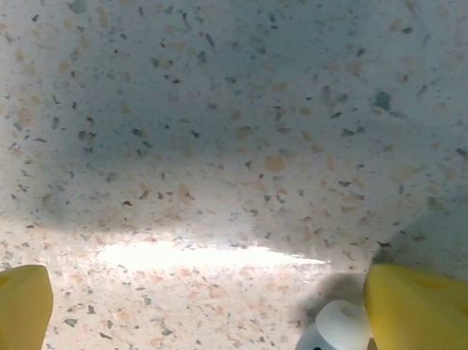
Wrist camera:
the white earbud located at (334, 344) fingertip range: 3.3 cm
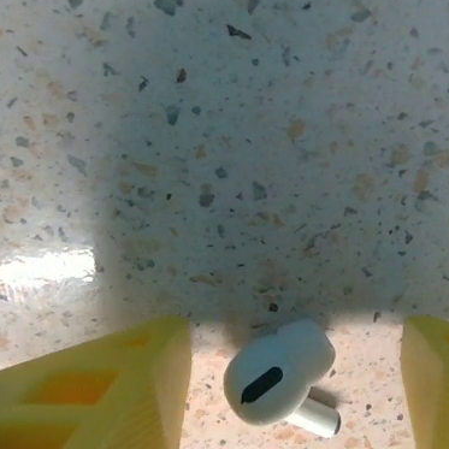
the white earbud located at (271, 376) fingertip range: 0.8 cm
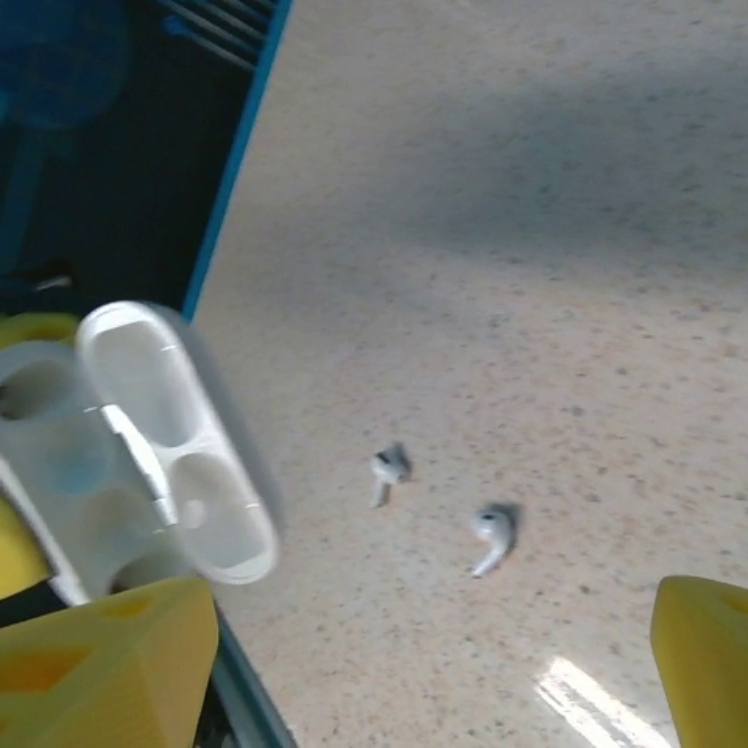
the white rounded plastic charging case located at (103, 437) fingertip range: 7.4 cm
